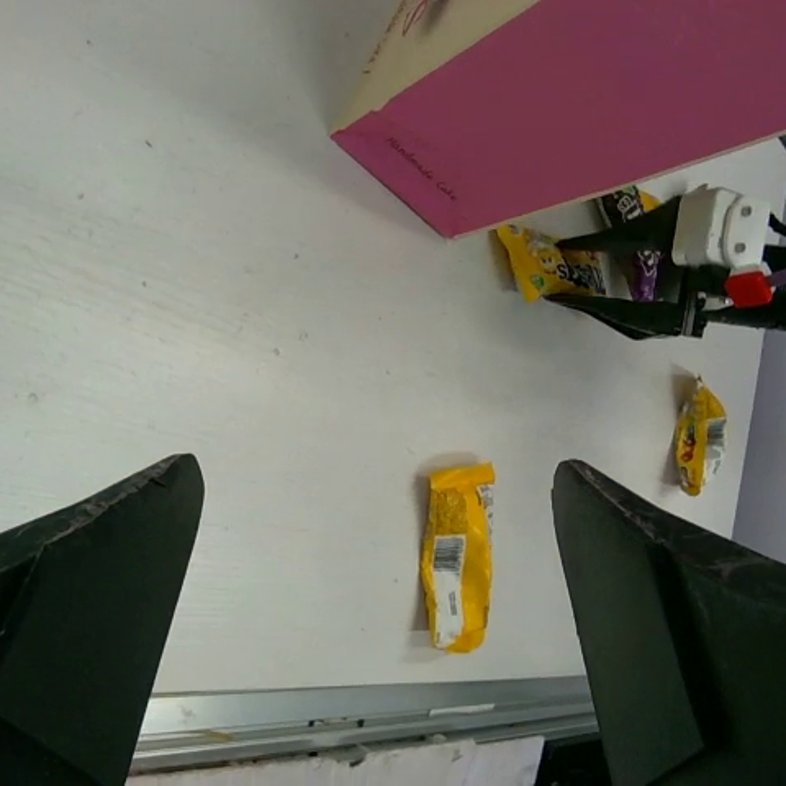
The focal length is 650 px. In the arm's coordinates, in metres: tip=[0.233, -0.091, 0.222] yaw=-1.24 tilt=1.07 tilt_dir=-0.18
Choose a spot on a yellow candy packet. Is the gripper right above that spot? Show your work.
Yellow candy packet: at (546, 271)
Going straight down, the gripper lands at: (98, 428)
Error right in the image ≈ 0.307 m
Error up in the image ≈ 0.107 m
Image right, in the arm's axes = (cos(yaw), sin(yaw)) = (cos(-1.24), sin(-1.24)) = (0.325, -0.946)
Image up, in the arm's axes = (-sin(yaw), cos(yaw)) = (0.946, 0.325)
Move = error right × image right + error up × image up = 0.307 × (0.325, -0.946) + 0.107 × (0.946, 0.325) = (0.201, -0.256) m
Goal = tip + move = (0.233, -0.091) + (0.201, -0.256) = (0.434, -0.347) m
Length of the move = √(0.201² + (-0.256)²) = 0.325 m
Lined up (within 0.02 m)? 0.325 ≥ 0.02, so no
